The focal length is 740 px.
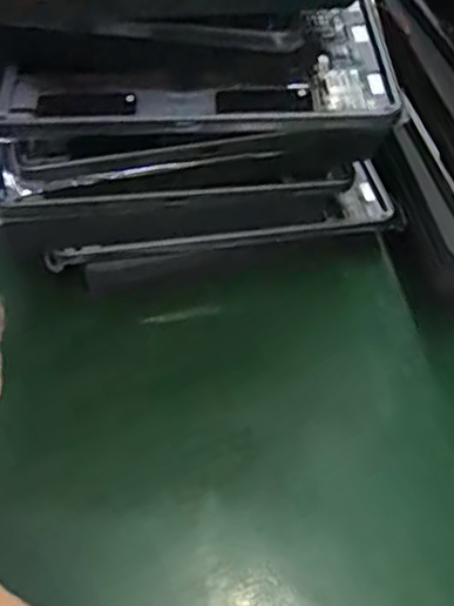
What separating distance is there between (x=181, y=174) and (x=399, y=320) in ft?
0.407

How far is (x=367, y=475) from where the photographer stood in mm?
315

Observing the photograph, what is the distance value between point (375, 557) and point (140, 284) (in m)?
0.158

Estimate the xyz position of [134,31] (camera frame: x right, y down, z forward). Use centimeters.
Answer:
(-3.5, -10.3, 27.4)

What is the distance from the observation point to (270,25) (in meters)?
0.263

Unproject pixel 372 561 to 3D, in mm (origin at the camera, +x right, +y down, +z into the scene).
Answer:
(53, 96, 290)

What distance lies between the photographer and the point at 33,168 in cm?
30.4

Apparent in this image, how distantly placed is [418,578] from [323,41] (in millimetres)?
212

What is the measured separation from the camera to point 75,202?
12.78 inches

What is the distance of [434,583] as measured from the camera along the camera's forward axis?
0.287 metres

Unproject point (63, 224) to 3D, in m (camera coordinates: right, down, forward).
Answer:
(-0.075, -0.036, 0.336)

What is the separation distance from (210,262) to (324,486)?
0.117 m

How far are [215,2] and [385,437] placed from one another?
0.190 meters

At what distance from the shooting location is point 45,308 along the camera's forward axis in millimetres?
362

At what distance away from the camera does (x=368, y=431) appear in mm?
328

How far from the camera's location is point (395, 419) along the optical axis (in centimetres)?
33.1

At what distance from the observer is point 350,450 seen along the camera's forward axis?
322mm
